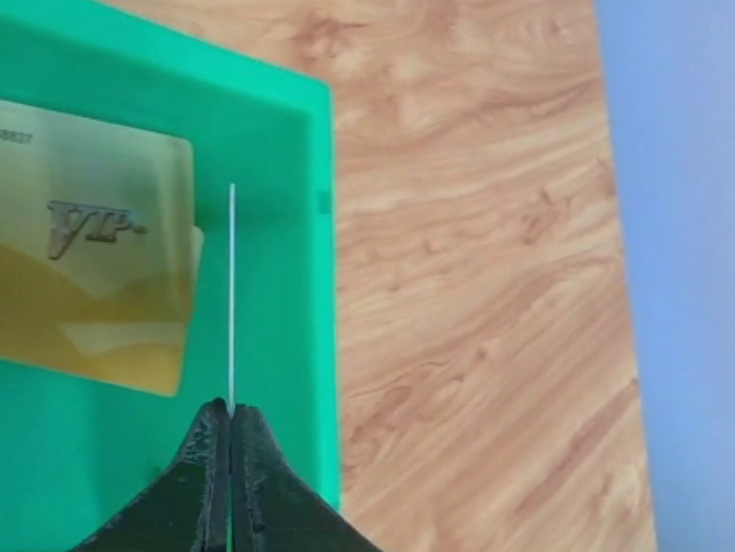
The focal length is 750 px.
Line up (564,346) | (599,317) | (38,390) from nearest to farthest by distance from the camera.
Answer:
(38,390), (564,346), (599,317)

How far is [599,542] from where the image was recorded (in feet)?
1.974

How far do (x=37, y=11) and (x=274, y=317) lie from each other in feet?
0.346

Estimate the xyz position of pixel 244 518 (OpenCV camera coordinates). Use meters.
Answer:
(-0.015, 0.029, 0.087)

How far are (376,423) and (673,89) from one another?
44.1cm

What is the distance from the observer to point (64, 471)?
8.60 inches

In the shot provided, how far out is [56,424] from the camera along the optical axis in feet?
0.711

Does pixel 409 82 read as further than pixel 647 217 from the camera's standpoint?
No

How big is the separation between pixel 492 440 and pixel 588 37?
1.093 ft

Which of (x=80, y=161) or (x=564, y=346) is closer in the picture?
(x=80, y=161)

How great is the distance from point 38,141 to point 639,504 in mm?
633

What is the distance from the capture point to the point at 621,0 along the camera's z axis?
66.9 cm

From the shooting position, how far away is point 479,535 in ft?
1.467

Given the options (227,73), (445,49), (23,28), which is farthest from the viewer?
(445,49)

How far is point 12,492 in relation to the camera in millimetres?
203

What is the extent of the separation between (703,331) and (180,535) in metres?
0.688

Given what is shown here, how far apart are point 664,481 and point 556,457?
257mm

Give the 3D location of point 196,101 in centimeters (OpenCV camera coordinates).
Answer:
(-4.5, -4.5, 19.4)

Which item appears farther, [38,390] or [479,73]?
[479,73]

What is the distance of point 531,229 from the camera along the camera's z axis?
20.67 inches

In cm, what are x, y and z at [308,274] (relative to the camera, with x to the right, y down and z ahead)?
(-1.7, 0.0, 21.2)

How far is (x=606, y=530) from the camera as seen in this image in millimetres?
616

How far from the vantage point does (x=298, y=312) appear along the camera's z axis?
21.3 cm
